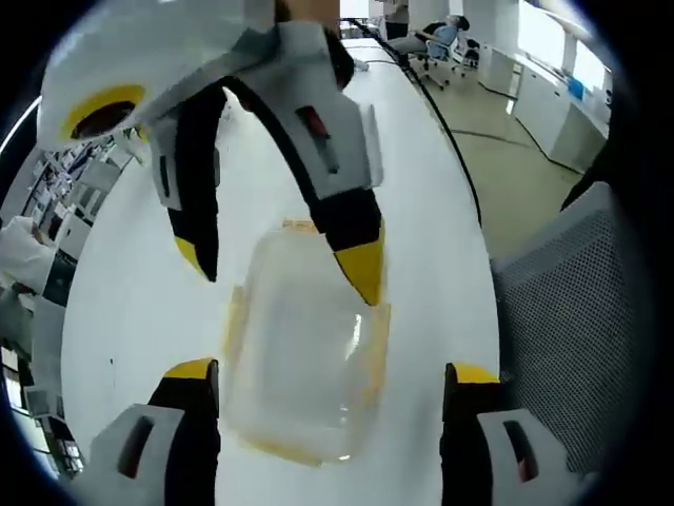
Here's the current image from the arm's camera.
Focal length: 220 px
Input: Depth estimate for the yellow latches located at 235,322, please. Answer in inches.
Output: The camera is 9.1 in from the yellow latches located at 235,322.
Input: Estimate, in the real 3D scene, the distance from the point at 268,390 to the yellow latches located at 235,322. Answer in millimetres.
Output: Estimated: 86 mm.
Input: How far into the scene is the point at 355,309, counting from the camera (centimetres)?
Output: It's 21.7 cm away.
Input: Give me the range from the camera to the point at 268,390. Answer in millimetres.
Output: Around 193 mm.
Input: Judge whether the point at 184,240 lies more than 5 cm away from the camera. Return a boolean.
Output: true
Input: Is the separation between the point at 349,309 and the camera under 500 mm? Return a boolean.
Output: true
